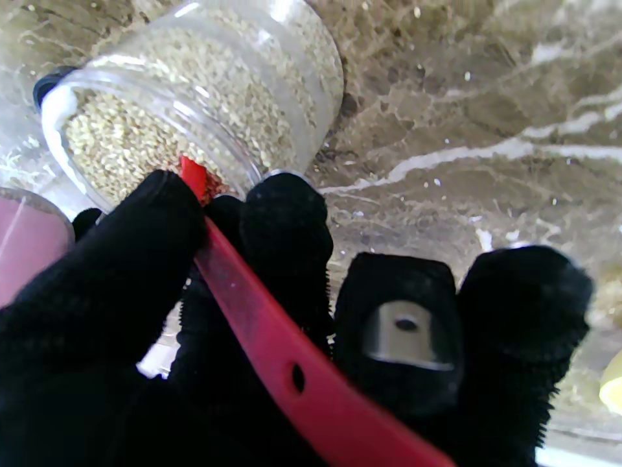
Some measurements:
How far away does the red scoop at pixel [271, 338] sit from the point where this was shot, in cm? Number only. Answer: 7.0
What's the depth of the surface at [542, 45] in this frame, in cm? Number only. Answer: 13.1
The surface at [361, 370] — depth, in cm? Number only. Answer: 6.0
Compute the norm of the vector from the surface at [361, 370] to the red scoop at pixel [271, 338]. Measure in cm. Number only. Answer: 1.9
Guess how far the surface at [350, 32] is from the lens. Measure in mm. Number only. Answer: 146
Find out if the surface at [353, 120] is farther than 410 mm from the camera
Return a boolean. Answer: False
